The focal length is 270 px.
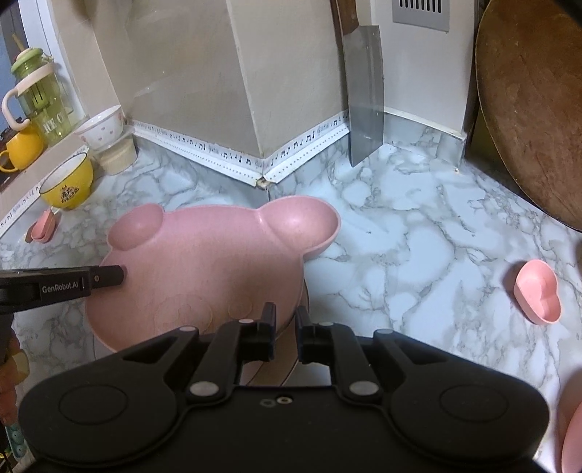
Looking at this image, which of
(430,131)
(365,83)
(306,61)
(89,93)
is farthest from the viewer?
(89,93)

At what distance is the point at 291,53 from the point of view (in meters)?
0.212

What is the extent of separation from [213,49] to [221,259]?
0.188 meters

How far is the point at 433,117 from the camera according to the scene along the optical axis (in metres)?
0.314

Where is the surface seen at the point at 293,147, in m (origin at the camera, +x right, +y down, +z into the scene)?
(0.009, -0.109, 0.283)

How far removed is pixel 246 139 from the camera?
10.06 inches

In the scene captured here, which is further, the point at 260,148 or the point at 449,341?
the point at 260,148

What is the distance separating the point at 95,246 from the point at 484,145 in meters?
0.629

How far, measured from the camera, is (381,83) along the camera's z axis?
0.315 m

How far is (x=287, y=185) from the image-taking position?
0.937 feet

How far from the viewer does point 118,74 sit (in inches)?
14.66

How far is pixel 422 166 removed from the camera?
0.344 meters

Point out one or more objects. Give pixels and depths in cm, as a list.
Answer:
- pink plate (203, 261): 21.7 cm
- cleaver (363, 102): 30.6 cm

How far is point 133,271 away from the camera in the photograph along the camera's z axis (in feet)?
0.701

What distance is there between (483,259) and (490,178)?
0.577 ft

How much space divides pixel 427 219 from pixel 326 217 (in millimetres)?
151

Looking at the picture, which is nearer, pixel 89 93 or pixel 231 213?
pixel 231 213

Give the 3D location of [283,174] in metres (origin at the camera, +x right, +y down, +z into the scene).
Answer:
(-0.002, -0.075, 0.271)
